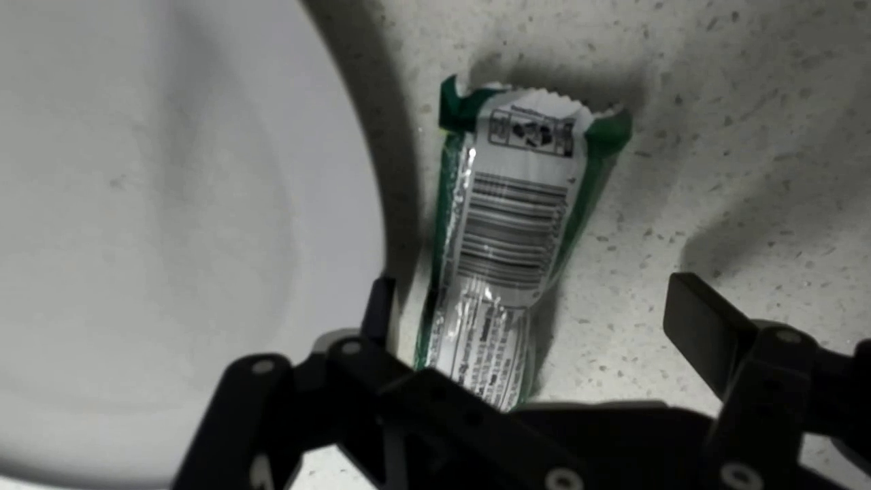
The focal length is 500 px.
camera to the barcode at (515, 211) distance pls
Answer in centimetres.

13.4

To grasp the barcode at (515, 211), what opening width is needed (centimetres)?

2.5

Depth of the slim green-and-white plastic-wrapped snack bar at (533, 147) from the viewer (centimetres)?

12.8

